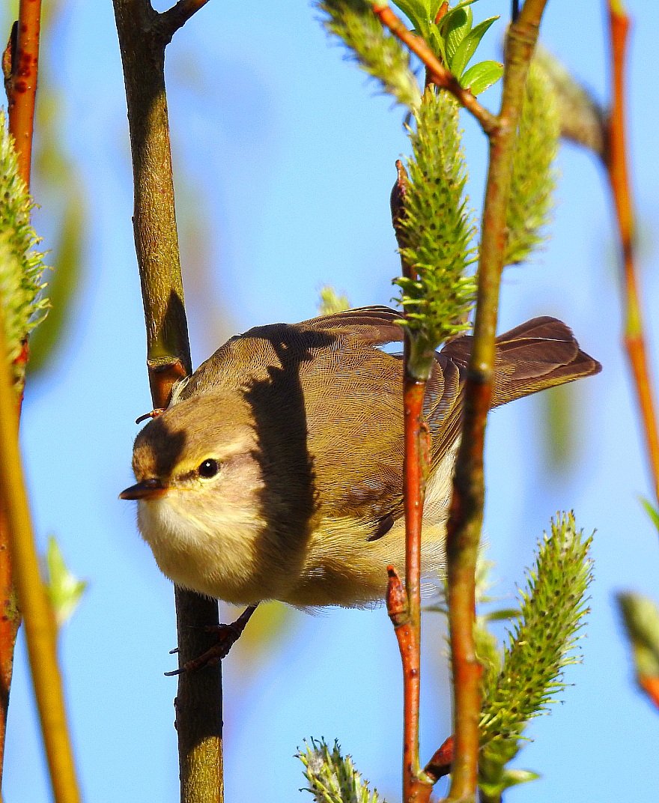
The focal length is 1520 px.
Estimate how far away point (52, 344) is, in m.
0.358
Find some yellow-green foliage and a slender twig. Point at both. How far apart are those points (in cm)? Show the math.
Yellow-green foliage: pixel (436, 232), depth: about 29.8 cm
Slender twig: pixel (412, 553), depth: about 30.6 cm
Offset in the image plane: about 6.4 cm
Depth offset = 30.6 - 29.8 = 0.8 cm
Distance = sqrt(offset in the image plane^2 + depth offset^2) = sqrt(6.4^2 + 0.8^2) = 6.4 cm
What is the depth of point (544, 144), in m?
0.269
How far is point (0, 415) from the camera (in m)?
0.248
